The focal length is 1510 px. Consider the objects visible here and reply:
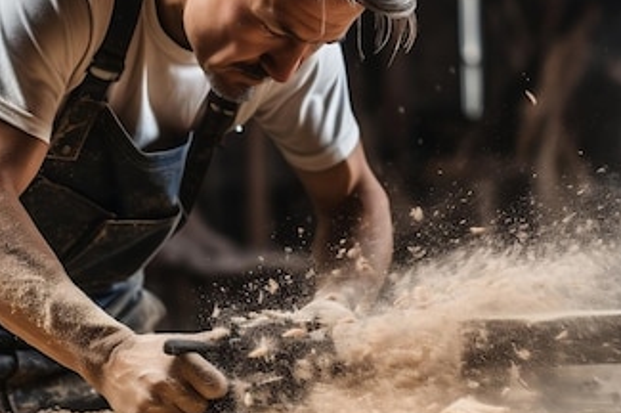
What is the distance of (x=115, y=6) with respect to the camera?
3.02 metres

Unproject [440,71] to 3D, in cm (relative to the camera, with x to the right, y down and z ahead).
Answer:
(83, -87, 977)

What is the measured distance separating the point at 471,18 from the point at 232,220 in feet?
6.67

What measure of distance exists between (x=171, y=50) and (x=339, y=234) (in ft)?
2.61

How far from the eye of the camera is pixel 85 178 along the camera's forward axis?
3220 millimetres

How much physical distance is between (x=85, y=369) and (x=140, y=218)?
2.50 ft

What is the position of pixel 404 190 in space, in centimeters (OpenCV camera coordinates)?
(52, -9, 853)

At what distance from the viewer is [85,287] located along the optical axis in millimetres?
3465

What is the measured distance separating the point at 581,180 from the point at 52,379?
5577 millimetres

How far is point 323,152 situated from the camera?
12.1 ft

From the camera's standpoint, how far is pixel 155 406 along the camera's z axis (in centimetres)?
252

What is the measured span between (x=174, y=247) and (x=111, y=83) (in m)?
4.83

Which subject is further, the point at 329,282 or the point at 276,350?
the point at 329,282

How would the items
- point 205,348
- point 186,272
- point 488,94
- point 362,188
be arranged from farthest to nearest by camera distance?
point 488,94 → point 186,272 → point 362,188 → point 205,348

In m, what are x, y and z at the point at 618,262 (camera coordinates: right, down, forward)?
(0.67, 0.12, 3.36)

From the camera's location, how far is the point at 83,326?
2.63 meters

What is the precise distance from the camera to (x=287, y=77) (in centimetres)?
300

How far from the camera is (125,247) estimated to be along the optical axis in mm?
3422

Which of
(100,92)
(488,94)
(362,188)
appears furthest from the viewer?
(488,94)

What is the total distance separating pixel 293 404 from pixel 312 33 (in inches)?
28.6

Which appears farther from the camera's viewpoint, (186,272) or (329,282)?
(186,272)

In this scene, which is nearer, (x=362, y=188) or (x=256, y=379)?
(x=256, y=379)

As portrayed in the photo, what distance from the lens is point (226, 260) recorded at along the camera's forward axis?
792cm
